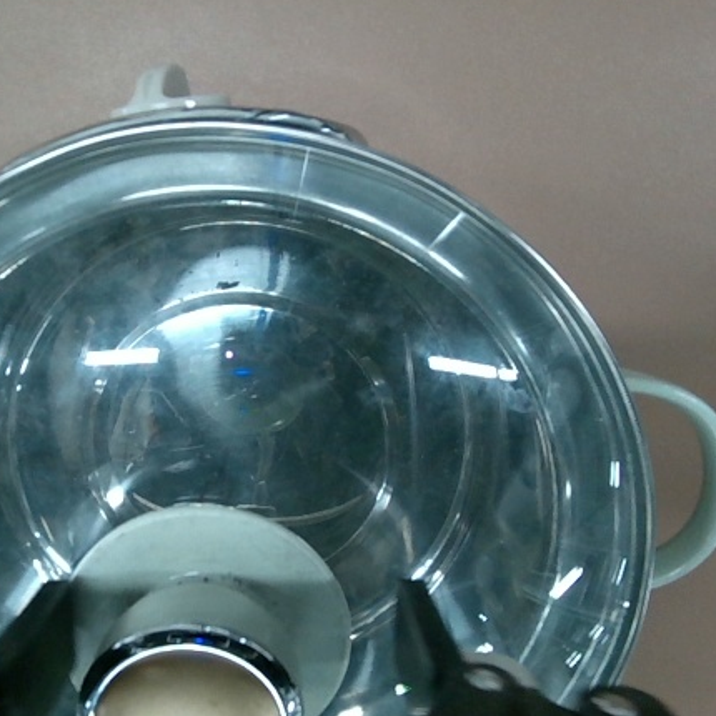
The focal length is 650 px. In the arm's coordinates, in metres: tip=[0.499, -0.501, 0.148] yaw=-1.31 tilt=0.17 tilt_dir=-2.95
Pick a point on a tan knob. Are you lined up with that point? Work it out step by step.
Tan knob: pixel (193, 711)
Going straight down, the gripper lands at: (234, 602)
Offset right in the picture ~ -0.005 m
Offset up in the picture ~ 0.001 m
Picture right, in the arm's axes = (cos(yaw), sin(yaw)) = (cos(-1.31), sin(-1.31)) = (0.258, -0.966)
Picture up, in the arm's axes = (-sin(yaw), cos(yaw)) = (0.966, 0.258)
Move = offset right * picture right + offset up * picture up = -0.005 * (0.258, -0.966) + 0.001 * (0.966, 0.258) = (0.000, 0.005) m
Target = tip + move = (0.499, -0.501) + (0.000, 0.005) = (0.499, -0.496) m
Distance to move = sqrt(0.000**2 + 0.005**2) = 0.005 m
Lined up (within 0.02 m)? 0.005 < 0.02, so yes
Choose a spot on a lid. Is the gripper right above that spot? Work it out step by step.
Lid: pixel (222, 368)
Going straight down, the gripper lands at: (234, 602)
Offset right in the picture ~ -0.004 m
Offset up in the picture ~ 0.053 m
Picture right, in the arm's axes = (cos(yaw), sin(yaw)) = (cos(-1.31), sin(-1.31)) = (0.258, -0.966)
Picture up, in the arm's axes = (-sin(yaw), cos(yaw)) = (0.966, 0.258)
Move = offset right * picture right + offset up * picture up = -0.004 * (0.258, -0.966) + 0.053 * (0.966, 0.258) = (0.050, 0.018) m
Target = tip + move = (0.499, -0.501) + (0.050, 0.018) = (0.549, -0.483) m
Distance to move = sqrt(0.050**2 + 0.018**2) = 0.053 m
Lined up (within 0.02 m)? 0.053 >= 0.02, so no
